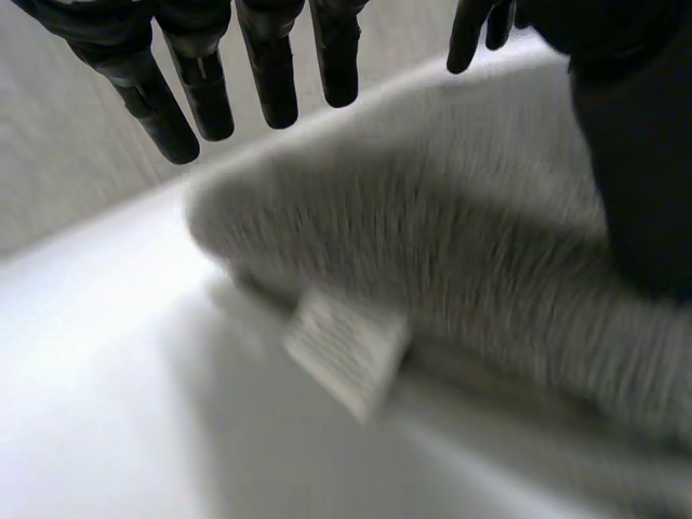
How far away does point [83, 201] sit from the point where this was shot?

556 millimetres

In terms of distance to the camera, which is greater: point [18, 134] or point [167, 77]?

Point [167, 77]

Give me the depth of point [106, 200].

572 millimetres

